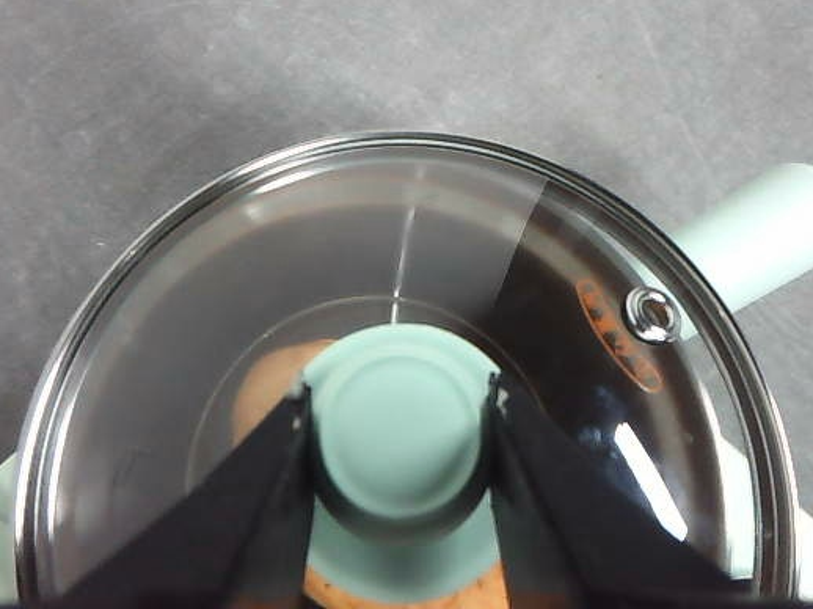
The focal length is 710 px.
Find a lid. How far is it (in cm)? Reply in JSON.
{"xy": [492, 256], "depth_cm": 17.4}
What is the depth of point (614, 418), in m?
0.16
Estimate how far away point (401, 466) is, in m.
0.11
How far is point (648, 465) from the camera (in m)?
0.16
